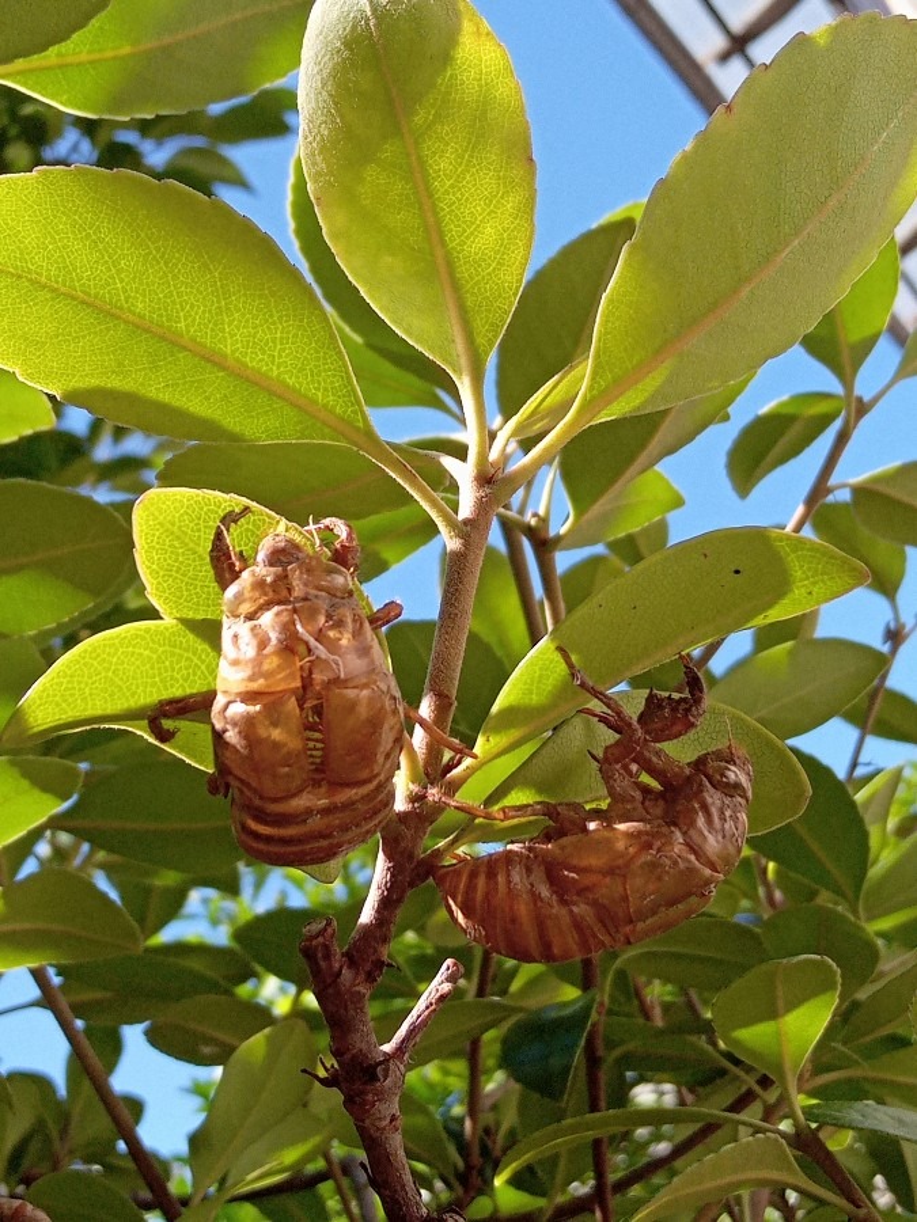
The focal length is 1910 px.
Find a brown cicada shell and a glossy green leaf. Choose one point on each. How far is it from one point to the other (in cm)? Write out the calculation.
Brown cicada shell: pixel (299, 701), depth ≈ 16.8 cm
Glossy green leaf: pixel (664, 621), depth ≈ 18.4 cm
Gap in the image plane ≈ 3.5 cm
Depth gap = 18.4 - 16.8 = 1.6 cm
Straight-line distance = √(gap in the image plane² + depth gap²) = √(3.5² + 1.6²) = 3.8 cm
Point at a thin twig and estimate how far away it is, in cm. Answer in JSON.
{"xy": [476, 1092], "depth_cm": 25.9}
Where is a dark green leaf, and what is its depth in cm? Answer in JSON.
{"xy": [800, 683], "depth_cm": 25.0}
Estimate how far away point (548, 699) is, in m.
0.19
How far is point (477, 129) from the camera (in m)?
0.18
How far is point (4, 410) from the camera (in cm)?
23.8
